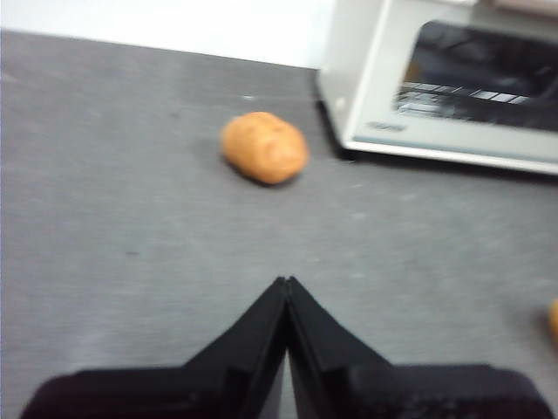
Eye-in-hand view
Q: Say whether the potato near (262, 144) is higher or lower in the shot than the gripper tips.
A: higher
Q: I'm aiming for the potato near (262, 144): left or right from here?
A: left
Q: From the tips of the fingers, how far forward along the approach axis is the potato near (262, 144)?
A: ~25.0 cm
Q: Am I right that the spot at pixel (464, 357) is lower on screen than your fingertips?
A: yes
